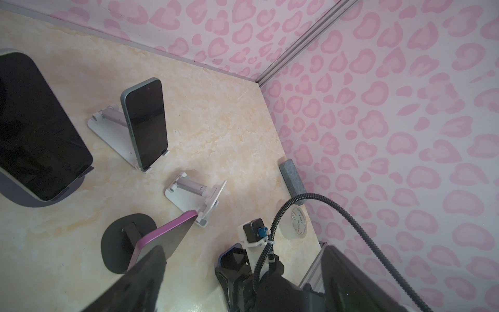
(1) Which direction, left or right, do you sweep the phone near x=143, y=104 to get it closer to the gripper, as the camera sees it?
1) right
2) left
Solution: 1
(2) Is the phone closer to the left or right edge of the photo?
1) right
2) left
Solution: 2
